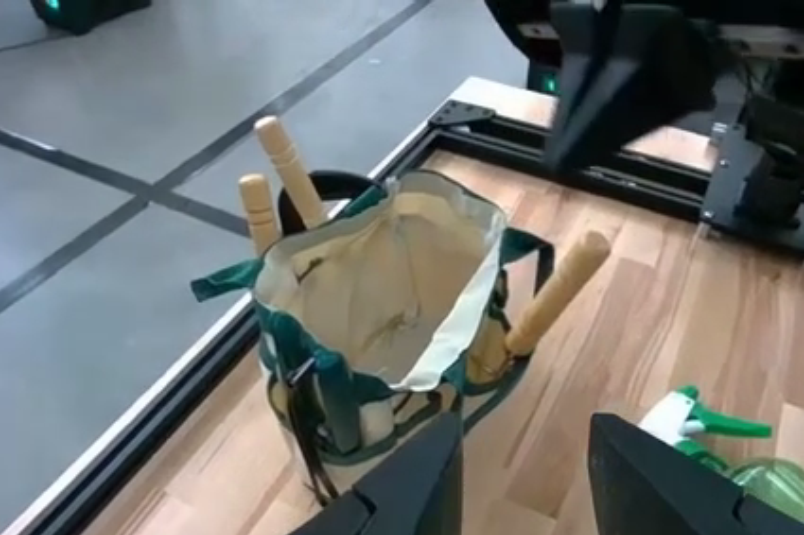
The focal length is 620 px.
State which side of the image the bag located at [379, 286] should be moved toward to align with the gripper.
right
Which horizontal direction in the frame should the gripper slide to get away from the wooden tool handle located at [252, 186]?
right
For the gripper to reach the wooden tool handle, is the correct image-space direction down or up?
up
